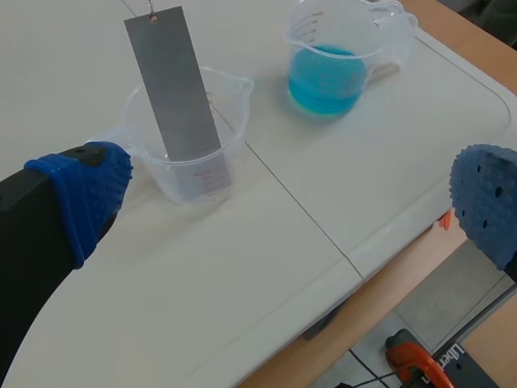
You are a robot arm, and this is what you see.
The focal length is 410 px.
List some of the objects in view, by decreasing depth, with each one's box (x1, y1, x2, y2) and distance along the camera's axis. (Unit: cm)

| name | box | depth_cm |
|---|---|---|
| blue liquid | [289, 46, 367, 114] | 37.4 |
| clear plastic measuring cup | [95, 67, 254, 204] | 31.5 |

